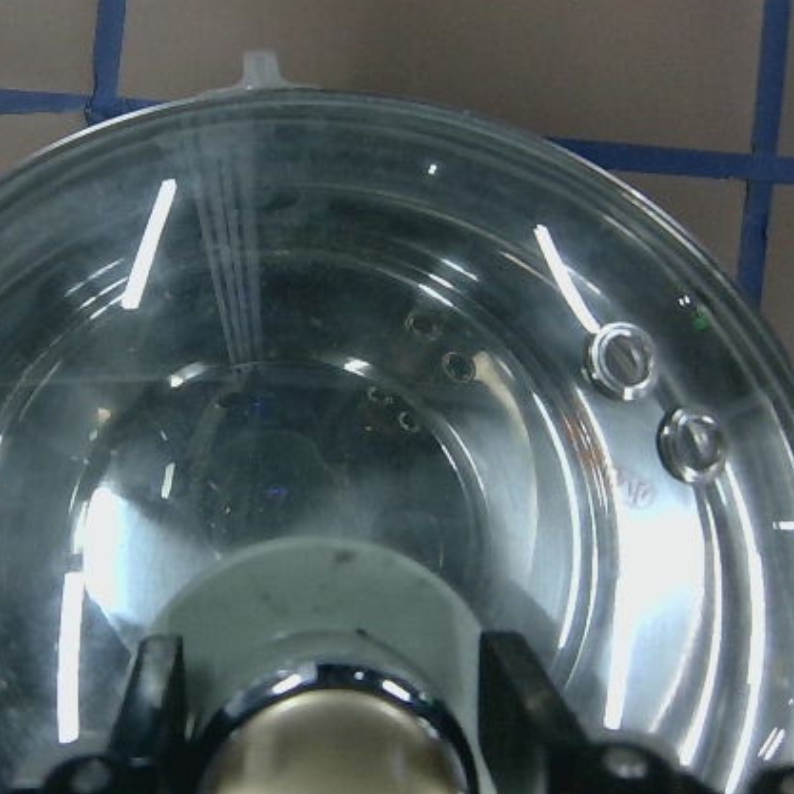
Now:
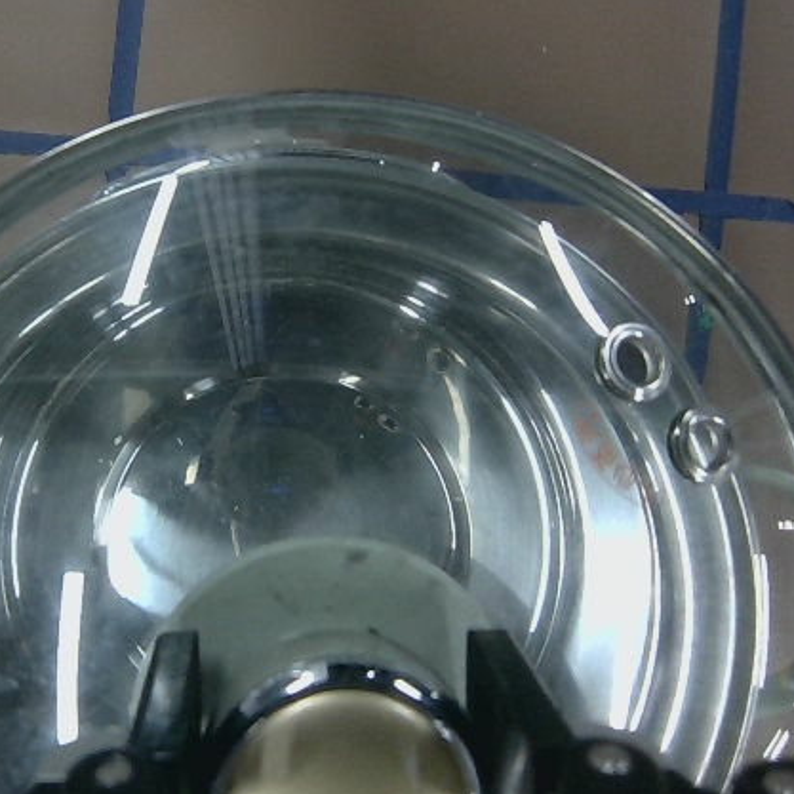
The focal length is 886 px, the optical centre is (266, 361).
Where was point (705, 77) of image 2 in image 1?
[752, 29]
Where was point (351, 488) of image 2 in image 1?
[368, 483]
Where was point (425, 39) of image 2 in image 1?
out of view
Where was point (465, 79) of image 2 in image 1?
[488, 30]
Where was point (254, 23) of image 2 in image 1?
out of view
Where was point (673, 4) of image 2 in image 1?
out of view
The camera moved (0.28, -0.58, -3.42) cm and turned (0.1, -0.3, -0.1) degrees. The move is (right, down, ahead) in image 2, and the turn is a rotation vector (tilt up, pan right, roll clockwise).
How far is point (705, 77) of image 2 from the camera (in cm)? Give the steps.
Same point in image 1: (752, 29)
Lens distortion: small
Corrected for the turn = (752, 29) rotated by (-0.1, 0.3, 0.1) degrees = (758, 31)
Parallax in x = 758 − 705 = 53 px
Pixels from centre = 758 − 266 = 492 px
Depth = (focal length × move right − pixels from centre × move ahead) ÷ parallax = (886 × 0.28 − 492 × (-3.42)) ÷ 53 = (248.08 − (-1682.64)) ÷ 53 = 1930.72 ÷ 53 = 36.4 cm
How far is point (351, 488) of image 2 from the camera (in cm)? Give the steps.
Same point in image 1: (368, 483)
Lens distortion: small
Corrected for the turn = (368, 483) rotated by (-0.1, 0.3, 0.1) degrees = (373, 485)
Parallax in x = 373 − 351 = 22 px
Pixels from centre = 373 − 266 = 107 px
Depth = (focal length × move right − pixels from centre × move ahead) ÷ parallax = (886 × 0.28 − 107 × (-3.42)) ÷ 22 = (248.08 − (-365.94)) ÷ 22 = 614.02 ÷ 22 = 27.9 cm
